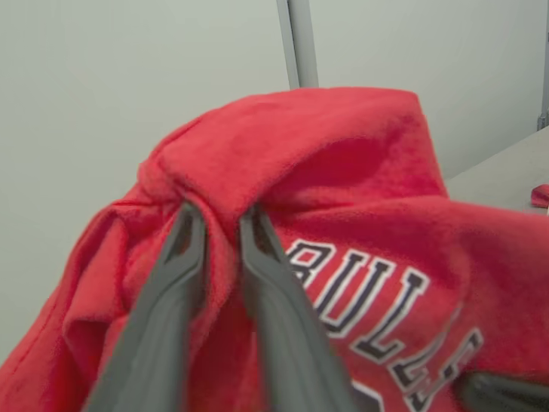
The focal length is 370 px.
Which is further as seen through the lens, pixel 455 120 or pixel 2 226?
pixel 455 120

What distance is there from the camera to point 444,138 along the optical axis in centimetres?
110.0

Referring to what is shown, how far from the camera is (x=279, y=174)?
97mm

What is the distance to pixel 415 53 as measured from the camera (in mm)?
932

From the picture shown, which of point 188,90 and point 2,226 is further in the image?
point 188,90

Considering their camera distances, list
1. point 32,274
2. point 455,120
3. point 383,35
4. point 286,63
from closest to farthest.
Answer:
point 32,274, point 286,63, point 383,35, point 455,120

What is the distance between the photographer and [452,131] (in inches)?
43.90

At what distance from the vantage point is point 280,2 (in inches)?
26.71

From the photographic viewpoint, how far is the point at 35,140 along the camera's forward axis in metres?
0.495

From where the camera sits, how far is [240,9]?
63.4 cm

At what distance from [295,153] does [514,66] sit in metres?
1.431

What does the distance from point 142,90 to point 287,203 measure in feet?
1.793

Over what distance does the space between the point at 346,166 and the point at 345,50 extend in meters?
0.779

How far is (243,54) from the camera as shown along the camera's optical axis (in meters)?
0.661

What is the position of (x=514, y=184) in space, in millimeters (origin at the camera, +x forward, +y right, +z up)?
(623, 381, 35)

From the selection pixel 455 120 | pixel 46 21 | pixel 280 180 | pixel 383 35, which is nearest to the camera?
pixel 280 180

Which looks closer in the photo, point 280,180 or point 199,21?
point 280,180

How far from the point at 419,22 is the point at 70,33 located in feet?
2.630

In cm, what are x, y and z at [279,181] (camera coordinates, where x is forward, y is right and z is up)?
(10.1, 0.1, 0.7)

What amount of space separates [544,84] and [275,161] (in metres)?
1.655

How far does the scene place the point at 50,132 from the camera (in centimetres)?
50.5

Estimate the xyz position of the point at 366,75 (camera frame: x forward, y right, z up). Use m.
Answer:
(0.859, 0.212, 0.302)

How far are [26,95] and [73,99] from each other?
6.3 centimetres
